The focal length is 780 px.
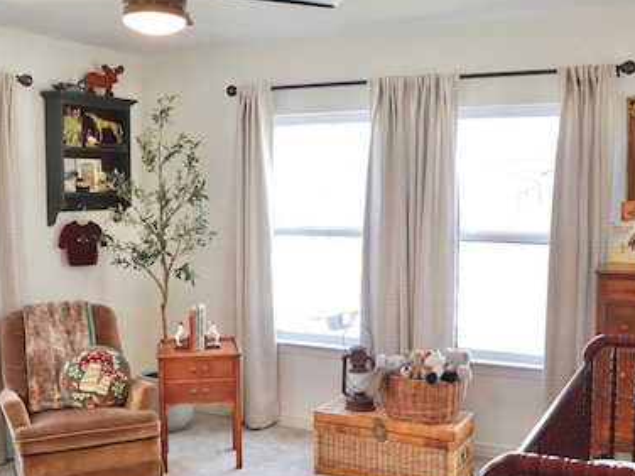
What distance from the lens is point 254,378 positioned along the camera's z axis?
4.84 metres

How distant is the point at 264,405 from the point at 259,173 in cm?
144

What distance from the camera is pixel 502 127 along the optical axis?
4.27m

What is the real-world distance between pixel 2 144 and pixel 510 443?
3.20 m

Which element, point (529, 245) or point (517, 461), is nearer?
point (517, 461)

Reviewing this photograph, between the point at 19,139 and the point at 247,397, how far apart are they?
2022 mm

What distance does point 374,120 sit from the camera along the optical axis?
14.5 feet

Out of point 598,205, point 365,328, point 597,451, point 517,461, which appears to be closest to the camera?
point 517,461

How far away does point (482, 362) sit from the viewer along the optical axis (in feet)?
14.1

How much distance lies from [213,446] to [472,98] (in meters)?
2.45

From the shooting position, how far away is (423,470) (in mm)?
3741

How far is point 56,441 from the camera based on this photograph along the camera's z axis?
3561 mm

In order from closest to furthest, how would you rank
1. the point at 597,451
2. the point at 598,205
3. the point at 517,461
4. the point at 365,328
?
the point at 517,461 < the point at 597,451 < the point at 598,205 < the point at 365,328

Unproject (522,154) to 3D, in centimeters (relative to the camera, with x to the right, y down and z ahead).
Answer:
(112, -46, 422)

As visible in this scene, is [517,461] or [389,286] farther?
[389,286]

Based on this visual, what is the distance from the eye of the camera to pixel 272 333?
4831 millimetres

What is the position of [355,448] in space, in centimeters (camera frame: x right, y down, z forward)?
(19, 107, 390)

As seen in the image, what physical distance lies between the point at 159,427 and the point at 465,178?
2.12 metres

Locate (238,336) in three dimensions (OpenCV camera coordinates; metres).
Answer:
(-0.49, 0.62, 4.85)

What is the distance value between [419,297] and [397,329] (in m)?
0.24

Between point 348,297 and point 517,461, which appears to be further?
point 348,297

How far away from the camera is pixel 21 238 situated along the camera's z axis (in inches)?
172

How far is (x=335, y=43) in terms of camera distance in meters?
4.63
